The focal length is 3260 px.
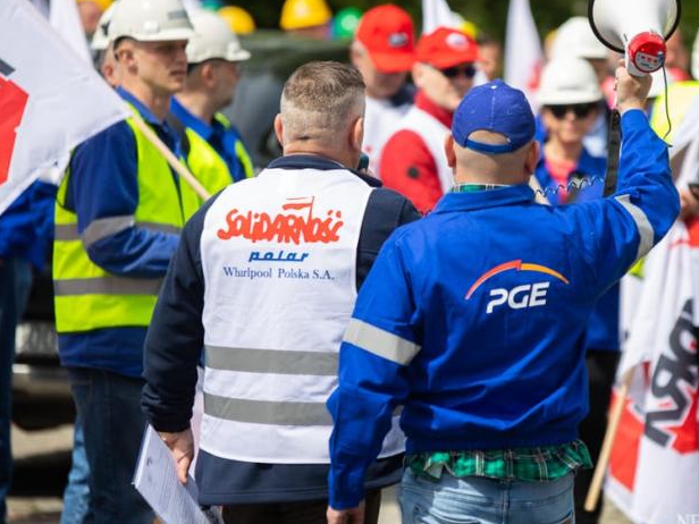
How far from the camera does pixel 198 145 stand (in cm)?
1169

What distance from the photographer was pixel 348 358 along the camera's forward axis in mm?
7944

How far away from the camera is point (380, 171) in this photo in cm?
1354

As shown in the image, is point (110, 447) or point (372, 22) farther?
point (372, 22)

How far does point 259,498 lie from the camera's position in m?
8.50

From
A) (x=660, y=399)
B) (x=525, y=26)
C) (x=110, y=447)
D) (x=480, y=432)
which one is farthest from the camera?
(x=525, y=26)

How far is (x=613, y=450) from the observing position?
13315 millimetres

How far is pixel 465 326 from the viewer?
7.96 meters

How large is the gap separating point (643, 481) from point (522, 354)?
491cm

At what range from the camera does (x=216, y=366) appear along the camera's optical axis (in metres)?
8.71

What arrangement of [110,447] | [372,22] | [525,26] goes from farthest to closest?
[525,26] → [372,22] → [110,447]

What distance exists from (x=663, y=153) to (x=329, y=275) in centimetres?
93

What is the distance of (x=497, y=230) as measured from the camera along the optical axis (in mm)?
8010

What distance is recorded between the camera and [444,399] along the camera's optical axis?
8.06 metres

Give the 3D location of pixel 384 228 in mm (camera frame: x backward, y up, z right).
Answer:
(-8520, 87, 90)

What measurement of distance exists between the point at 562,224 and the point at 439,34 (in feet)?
20.0

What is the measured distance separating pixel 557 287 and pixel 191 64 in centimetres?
536

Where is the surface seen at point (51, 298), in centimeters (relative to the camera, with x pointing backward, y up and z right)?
(-1544, -17, -141)

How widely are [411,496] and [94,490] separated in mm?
2430

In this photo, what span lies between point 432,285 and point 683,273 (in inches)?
191

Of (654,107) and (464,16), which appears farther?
(464,16)

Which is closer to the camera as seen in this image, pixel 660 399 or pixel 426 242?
pixel 426 242

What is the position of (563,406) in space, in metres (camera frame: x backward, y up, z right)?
(-8.14, -0.36, 0.53)
